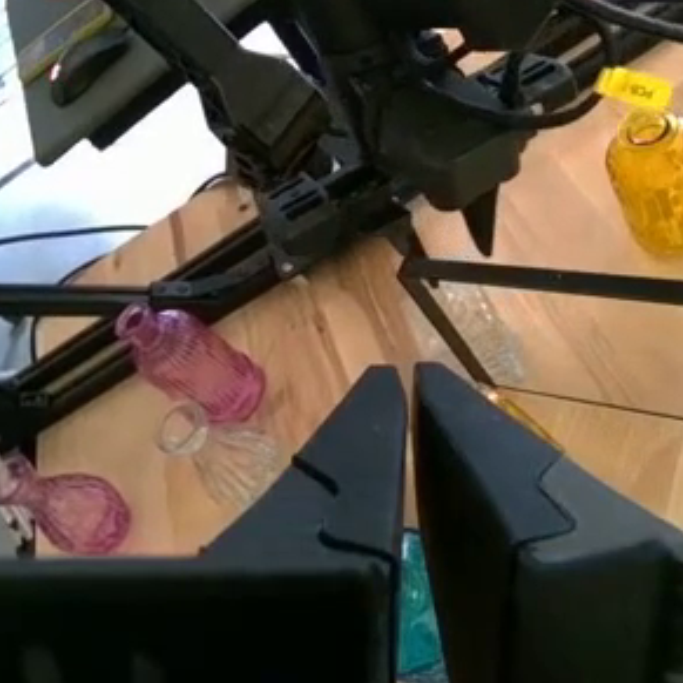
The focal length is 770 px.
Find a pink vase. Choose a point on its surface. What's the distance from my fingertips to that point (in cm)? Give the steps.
Where the fingertips would meet: pixel (406, 397), depth ≈ 10.9 cm
Pink vase: pixel (193, 367), depth ≈ 57.1 cm
Forward = object depth − fingertip depth = 57.1 − 10.9 = 46.2 cm
Right of the fingertips ≈ -11.3 cm
Down from the fingertips ≈ 5.6 cm
Straight-line distance = √(forward² + right² + down²) = √(46.2² + (-11.3)² + 5.6²) = 47.9 cm
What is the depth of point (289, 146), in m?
0.575
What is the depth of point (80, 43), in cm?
99.9
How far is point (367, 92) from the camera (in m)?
0.368
